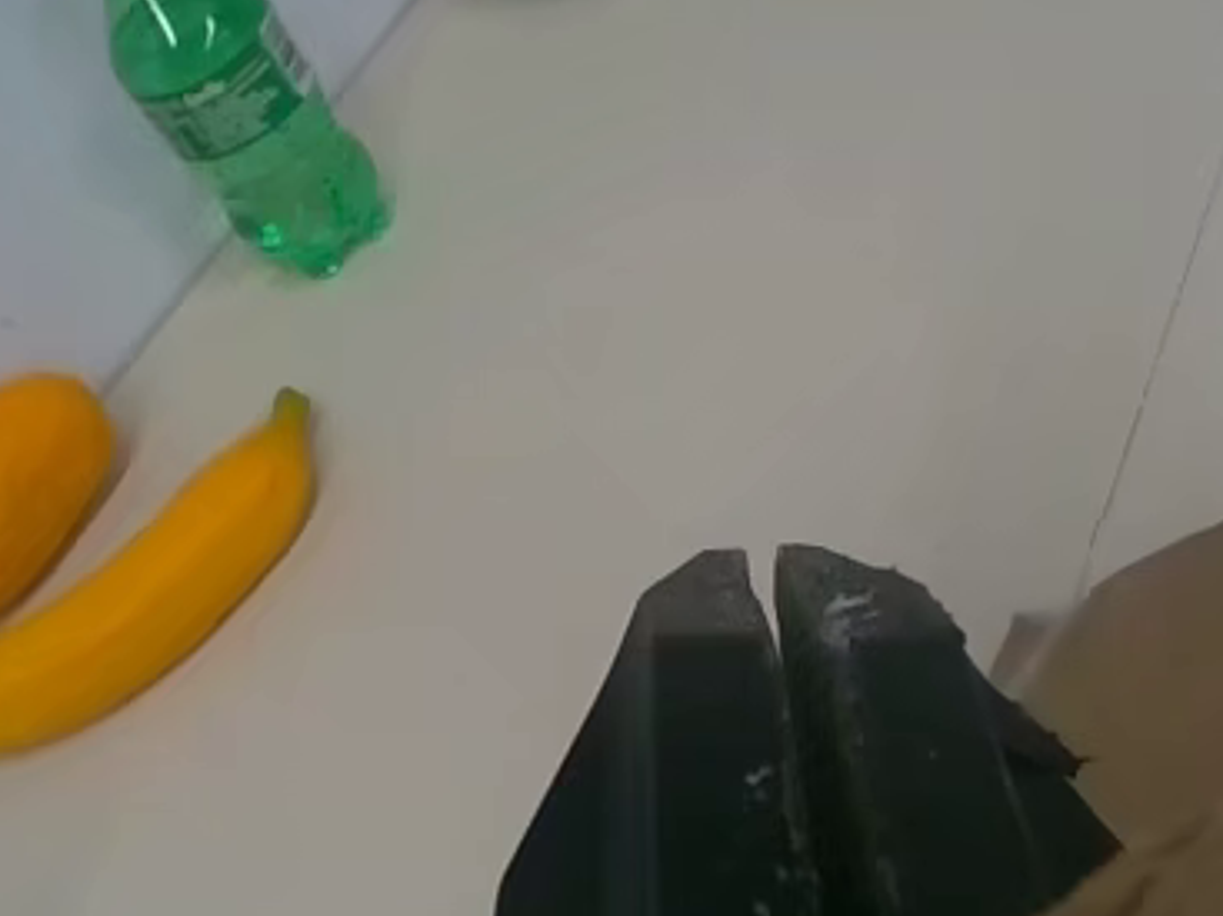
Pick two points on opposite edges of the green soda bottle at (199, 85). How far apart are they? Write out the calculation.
True size ≈ 5.7 cm
Edges: (154, 121), (278, 25)
Apparent size = sqrt((278 - 154)^2 + (121 - 25)^2) = 157 px
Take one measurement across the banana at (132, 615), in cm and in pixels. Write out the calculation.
True size ≈ 3.8 cm
Edges: (98, 571), (172, 665)
Apparent size = sqrt((172 - 98)^2 + (665 - 571)^2) = 120 px
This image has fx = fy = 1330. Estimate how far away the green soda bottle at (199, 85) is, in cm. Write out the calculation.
Depth = focal length * true size / apparent size = 1330 * 5.7 / 157 = 48.3 cm
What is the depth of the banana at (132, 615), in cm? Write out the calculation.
Depth = focal length * true size / apparent size = 1330 * 3.8 / 120 = 42.1 cm
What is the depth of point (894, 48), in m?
0.498
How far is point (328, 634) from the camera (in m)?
0.420
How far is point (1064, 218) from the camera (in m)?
0.413
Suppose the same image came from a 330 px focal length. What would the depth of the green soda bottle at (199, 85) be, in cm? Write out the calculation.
Depth = focal length * true size / apparent size = 330 * 5.7 / 157 = 12.0 cm
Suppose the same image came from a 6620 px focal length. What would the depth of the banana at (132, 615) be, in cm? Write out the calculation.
Depth = focal length * true size / apparent size = 6620 * 3.8 / 120 = 209.6 cm
